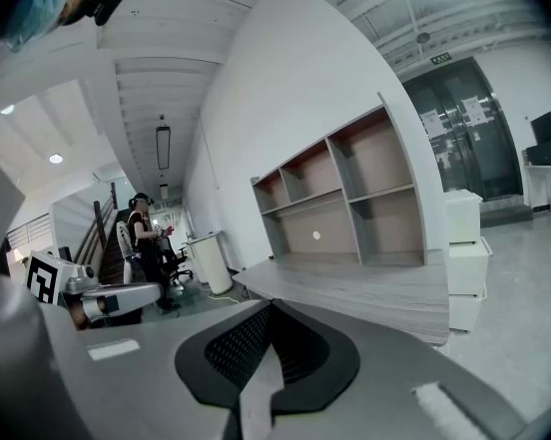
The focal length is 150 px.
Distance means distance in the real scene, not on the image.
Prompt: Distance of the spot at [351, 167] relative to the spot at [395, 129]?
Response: Roughly 10.6 inches.

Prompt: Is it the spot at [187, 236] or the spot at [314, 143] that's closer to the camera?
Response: That would be the spot at [314, 143].

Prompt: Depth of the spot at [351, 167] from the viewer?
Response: Looks like 24.4 inches.

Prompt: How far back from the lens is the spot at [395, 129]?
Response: Around 14.1 inches.

